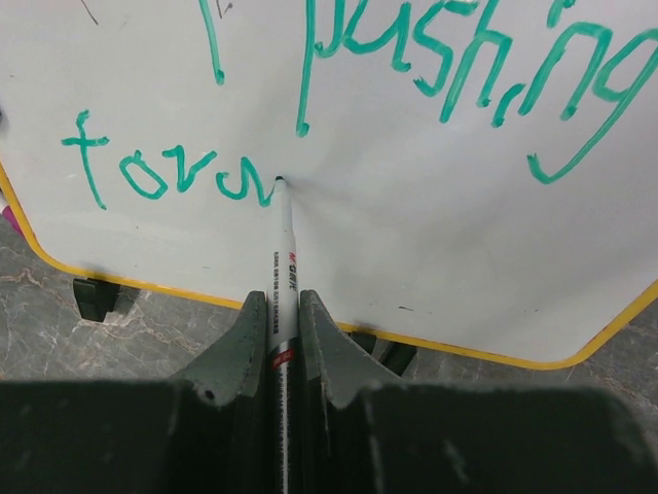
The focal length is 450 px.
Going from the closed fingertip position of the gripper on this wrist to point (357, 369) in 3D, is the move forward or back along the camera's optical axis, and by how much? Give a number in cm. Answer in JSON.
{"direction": "back", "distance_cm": 6.6}

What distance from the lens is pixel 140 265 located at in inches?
8.96

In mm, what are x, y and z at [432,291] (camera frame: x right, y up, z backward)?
(48, -21, -215)

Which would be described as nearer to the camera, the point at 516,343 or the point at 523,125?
the point at 523,125

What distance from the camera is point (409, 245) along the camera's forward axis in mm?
196

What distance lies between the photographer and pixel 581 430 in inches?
1.33

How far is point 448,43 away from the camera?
13.7 cm

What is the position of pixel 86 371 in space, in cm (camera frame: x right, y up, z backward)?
(-15.0, -7.7, -26.1)

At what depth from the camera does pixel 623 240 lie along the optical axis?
181 millimetres

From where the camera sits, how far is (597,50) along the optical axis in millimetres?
135

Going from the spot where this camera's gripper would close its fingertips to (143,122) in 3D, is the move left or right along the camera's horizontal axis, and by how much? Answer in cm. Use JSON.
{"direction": "left", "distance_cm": 5.8}

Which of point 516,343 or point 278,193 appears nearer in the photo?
point 278,193

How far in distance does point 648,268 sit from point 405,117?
0.120 meters

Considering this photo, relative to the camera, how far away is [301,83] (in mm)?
151

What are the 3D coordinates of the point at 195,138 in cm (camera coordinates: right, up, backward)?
(-5.3, 4.3, -17.0)

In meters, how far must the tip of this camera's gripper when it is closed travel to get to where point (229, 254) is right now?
0.075

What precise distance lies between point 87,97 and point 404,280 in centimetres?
15.5

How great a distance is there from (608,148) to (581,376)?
170 millimetres

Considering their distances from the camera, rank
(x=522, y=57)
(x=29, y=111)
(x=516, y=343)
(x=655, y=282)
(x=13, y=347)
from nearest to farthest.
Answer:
(x=522, y=57) < (x=29, y=111) < (x=655, y=282) < (x=516, y=343) < (x=13, y=347)

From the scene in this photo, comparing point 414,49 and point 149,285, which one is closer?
point 414,49

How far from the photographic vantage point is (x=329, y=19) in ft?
0.447

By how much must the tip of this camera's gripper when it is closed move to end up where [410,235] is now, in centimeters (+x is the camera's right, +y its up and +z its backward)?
(4.9, 2.3, -4.4)

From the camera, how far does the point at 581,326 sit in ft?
0.715

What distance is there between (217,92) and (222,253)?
8.4 cm

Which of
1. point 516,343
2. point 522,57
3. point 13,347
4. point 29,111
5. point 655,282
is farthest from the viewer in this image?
point 13,347

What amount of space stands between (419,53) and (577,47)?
0.044 m

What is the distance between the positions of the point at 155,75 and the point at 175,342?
0.542 ft
